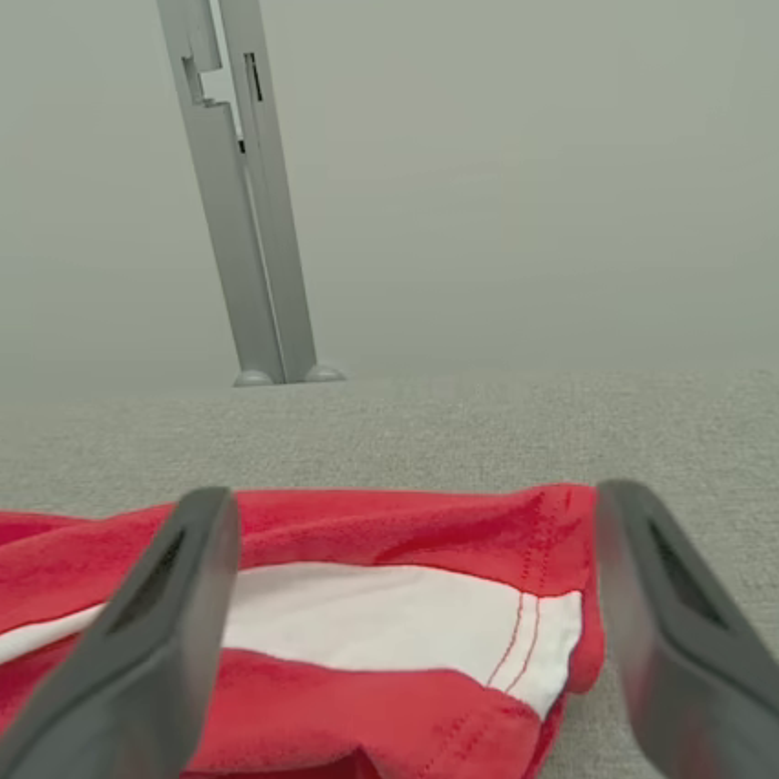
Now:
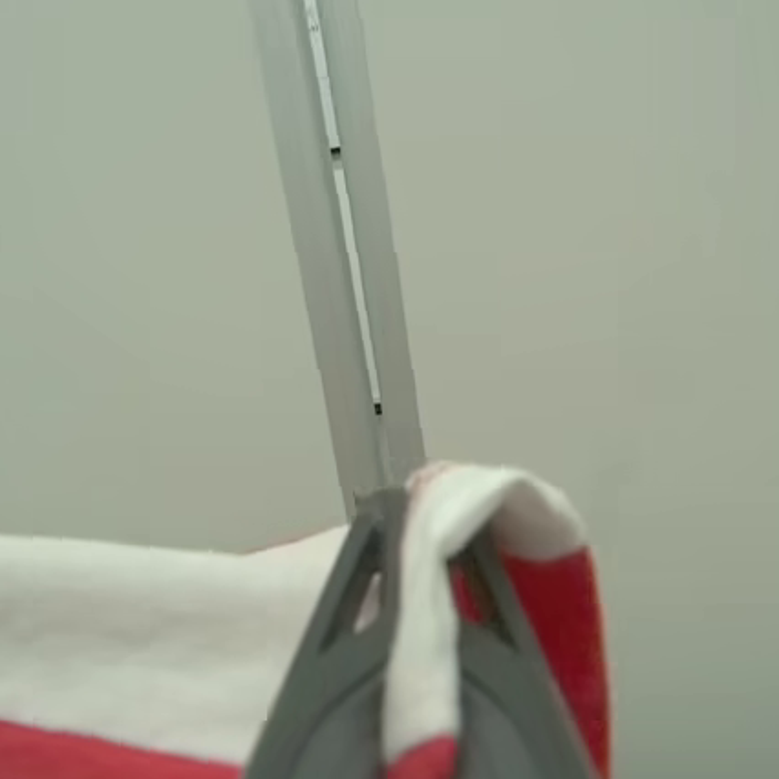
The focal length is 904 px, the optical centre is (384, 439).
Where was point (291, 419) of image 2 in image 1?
out of view
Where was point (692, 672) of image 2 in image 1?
[551, 244]
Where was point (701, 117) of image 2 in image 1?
out of view
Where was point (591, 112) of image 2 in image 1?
out of view
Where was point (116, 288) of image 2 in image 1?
out of view
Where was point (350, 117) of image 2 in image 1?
out of view
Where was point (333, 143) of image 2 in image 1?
out of view
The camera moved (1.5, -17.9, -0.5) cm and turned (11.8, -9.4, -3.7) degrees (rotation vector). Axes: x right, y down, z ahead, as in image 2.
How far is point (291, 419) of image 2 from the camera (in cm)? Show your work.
In image 1: out of view, so can't triangulate
Depth by eye ≈ 75.4 cm
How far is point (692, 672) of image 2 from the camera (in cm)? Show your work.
In image 1: (551, 244)
Lens distortion: small
Corrected for the turn = (551, 244) rotated by (-11.8, 9.4, 3.7) degrees = (712, 445)
Disparity in y = 445 - 672 = -227 px
Pixels from centre = 445 - 439 = 6 px
Depth = (focal length · move down - pixels from centre · move ahead) / disparity = (904 · (-17.9) - 6 · (-0.5)) / (-227) = (-16181.6 - (-3)) / (-227) = -16178.6 / (-227) = 71.3 cm
